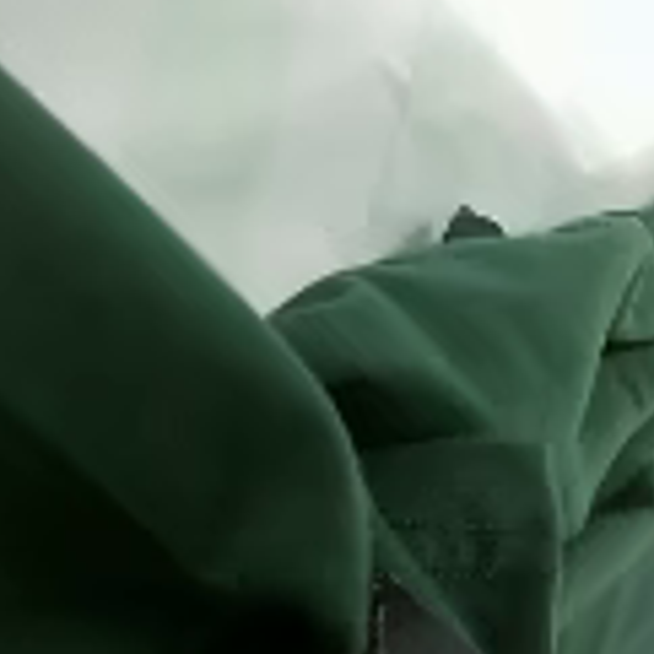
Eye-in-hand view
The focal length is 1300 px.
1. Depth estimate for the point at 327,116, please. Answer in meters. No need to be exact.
Approximately 0.27 meters.
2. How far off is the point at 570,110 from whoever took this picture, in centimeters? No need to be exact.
Approximately 35 centimeters.
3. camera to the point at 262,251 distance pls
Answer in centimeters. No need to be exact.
Approximately 27 centimeters.
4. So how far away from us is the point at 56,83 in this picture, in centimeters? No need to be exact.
Approximately 22 centimeters.
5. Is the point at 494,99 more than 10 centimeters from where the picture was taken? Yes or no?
Yes.
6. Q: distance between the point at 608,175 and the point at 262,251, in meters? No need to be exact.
Approximately 0.15 meters.
